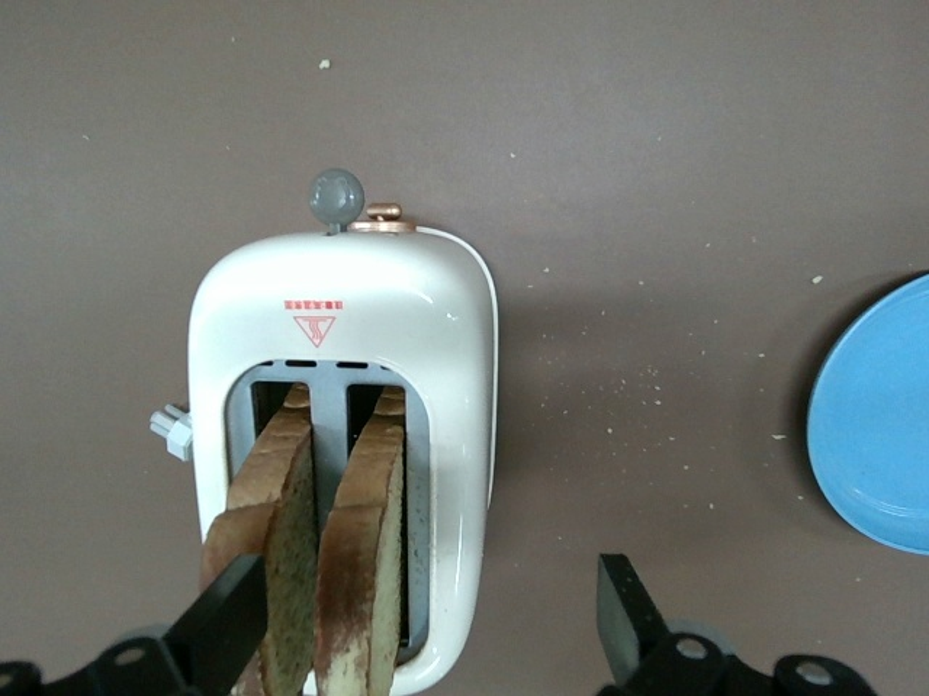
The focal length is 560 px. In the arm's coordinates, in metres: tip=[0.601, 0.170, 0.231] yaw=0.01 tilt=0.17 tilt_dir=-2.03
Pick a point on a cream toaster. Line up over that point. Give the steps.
Cream toaster: pixel (349, 377)
Going straight down, the gripper lands at: (458, 458)
Error right in the image ≈ -0.046 m
Error up in the image ≈ 0.034 m
Image right, in the arm's axes = (cos(yaw), sin(yaw)) = (cos(0.01), sin(0.01)) = (1.000, 0.010)
Image up, in the arm's axes = (-sin(yaw), cos(yaw)) = (-0.010, 1.000)
Move = error right × image right + error up × image up = -0.046 × (1.000, 0.010) + 0.034 × (-0.010, 1.000) = (-0.046, 0.034) m
Target = tip + move = (0.601, 0.170) + (-0.046, 0.034) = (0.555, 0.204) m
Length of the move = √((-0.046)² + 0.034²) = 0.057 m
Lined up before the move (within 0.02 m)? 0.057 ≥ 0.02, so no
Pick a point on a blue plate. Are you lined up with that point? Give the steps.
Blue plate: pixel (878, 421)
Going straight down, the gripper lands at: (458, 458)
Error right in the image ≈ 0.271 m
Error up in the image ≈ -0.041 m (as if seen from straight overhead; perspective puts the point's pixel above the landing spot)
Image right, in the arm's axes = (cos(yaw), sin(yaw)) = (cos(0.01), sin(0.01)) = (1.000, 0.010)
Image up, in the arm's axes = (-sin(yaw), cos(yaw)) = (-0.010, 1.000)
Move = error right × image right + error up × image up = 0.271 × (1.000, 0.010) + (-0.041) × (-0.010, 1.000) = (0.271, -0.038) m
Target = tip + move = (0.601, 0.170) + (0.271, -0.038) = (0.872, 0.132) m
Length of the move = √(0.271² + (-0.038)²) = 0.274 m
Lined up (within 0.02 m)? 0.274 ≥ 0.02, so no
